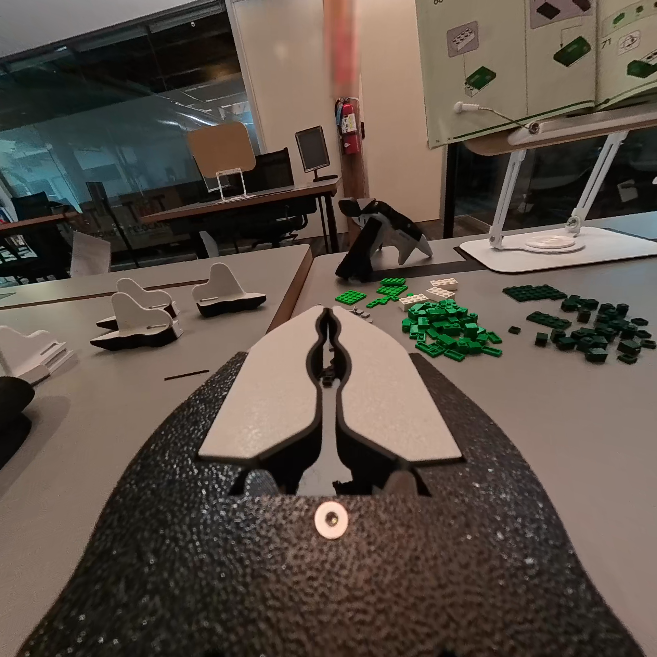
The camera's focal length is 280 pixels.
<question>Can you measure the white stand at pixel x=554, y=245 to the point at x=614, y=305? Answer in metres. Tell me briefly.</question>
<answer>Roughly 0.173 m in a straight line.</answer>
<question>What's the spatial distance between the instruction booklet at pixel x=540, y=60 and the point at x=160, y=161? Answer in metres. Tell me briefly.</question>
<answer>~4.519 m</answer>
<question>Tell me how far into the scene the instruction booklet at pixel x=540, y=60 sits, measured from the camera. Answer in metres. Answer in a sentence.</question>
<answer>I'd estimate 0.303 m.</answer>
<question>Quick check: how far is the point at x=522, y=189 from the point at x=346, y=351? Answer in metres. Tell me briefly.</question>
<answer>Estimated: 3.347 m.</answer>
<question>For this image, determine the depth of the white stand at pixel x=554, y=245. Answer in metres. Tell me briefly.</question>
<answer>Estimated at 0.414 m.</answer>
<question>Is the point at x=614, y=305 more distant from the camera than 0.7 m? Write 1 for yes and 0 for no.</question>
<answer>0</answer>
